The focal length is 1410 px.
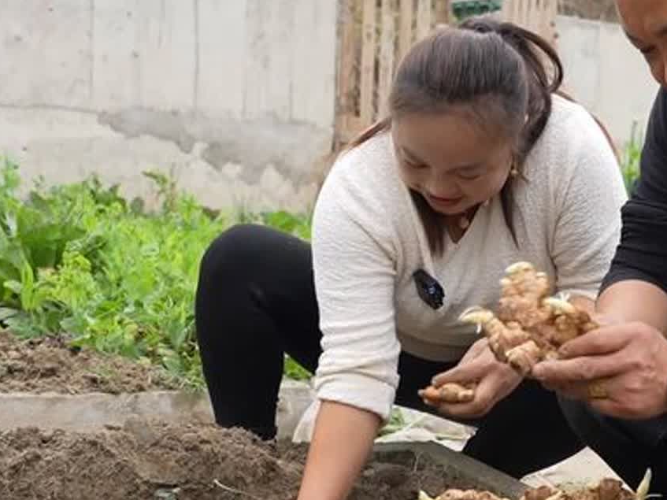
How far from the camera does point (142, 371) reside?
4.27 meters

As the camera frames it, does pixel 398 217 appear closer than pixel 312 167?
Yes

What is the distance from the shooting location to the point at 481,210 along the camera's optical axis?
2.74 metres

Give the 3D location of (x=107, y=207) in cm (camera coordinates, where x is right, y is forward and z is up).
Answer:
(-122, 780, 23)

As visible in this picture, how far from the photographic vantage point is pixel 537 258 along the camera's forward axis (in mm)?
2778

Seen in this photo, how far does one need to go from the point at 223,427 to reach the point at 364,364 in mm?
643

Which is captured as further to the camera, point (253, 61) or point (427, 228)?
point (253, 61)

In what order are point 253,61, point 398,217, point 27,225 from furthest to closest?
point 253,61 > point 27,225 > point 398,217

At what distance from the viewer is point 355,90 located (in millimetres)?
11420

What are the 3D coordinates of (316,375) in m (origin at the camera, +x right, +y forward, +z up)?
(-0.03, 2.75, -0.25)

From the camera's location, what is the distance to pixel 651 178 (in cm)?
246

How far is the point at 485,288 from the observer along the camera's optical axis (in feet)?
9.05

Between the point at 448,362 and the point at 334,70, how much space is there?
837 centimetres

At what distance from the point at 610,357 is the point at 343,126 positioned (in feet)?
31.1

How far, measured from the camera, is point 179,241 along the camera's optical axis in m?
6.32

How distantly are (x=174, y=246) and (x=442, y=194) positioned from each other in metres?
3.62

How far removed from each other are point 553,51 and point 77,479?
1269 mm

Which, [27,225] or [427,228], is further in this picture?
[27,225]

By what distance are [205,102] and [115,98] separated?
2.34 ft

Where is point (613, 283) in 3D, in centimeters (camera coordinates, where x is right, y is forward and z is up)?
(50, 249, -6)

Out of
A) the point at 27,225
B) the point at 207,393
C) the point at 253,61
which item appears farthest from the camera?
the point at 253,61

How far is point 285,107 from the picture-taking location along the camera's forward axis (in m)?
11.0

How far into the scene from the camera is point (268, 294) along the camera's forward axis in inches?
122
